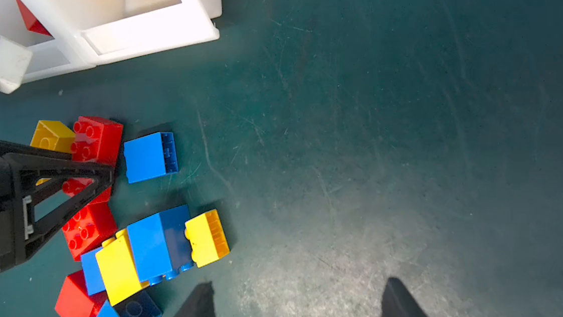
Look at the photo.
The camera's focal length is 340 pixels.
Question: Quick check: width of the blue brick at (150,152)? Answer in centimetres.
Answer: 4.2

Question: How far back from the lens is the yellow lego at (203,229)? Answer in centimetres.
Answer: 24.6

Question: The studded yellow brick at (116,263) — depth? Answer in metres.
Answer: 0.252

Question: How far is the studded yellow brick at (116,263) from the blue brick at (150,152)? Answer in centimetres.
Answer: 8.0

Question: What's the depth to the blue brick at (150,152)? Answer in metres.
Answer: 0.270

